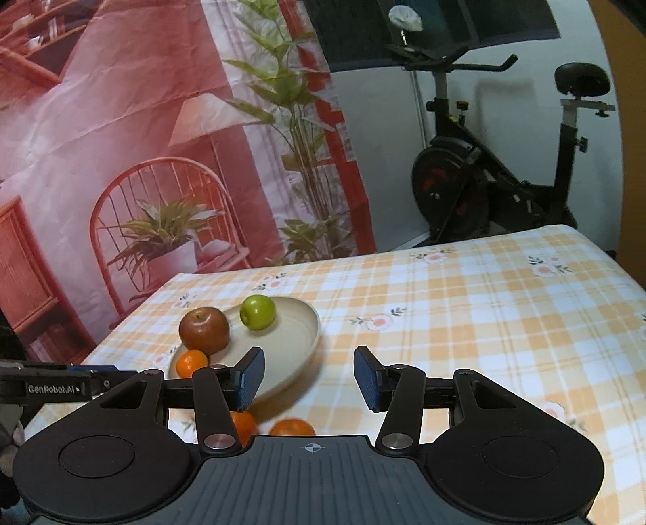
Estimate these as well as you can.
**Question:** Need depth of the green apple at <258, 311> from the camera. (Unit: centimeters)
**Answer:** Roughly 37.5 cm.

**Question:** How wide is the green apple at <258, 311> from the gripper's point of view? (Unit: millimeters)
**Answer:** Roughly 49 mm.

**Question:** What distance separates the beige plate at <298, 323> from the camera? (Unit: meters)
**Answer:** Roughly 0.374 m.

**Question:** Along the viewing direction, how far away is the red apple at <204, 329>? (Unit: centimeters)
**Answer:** Roughly 34.9 cm.

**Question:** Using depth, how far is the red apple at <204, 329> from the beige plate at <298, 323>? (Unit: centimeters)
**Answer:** Roughly 11.7 cm.

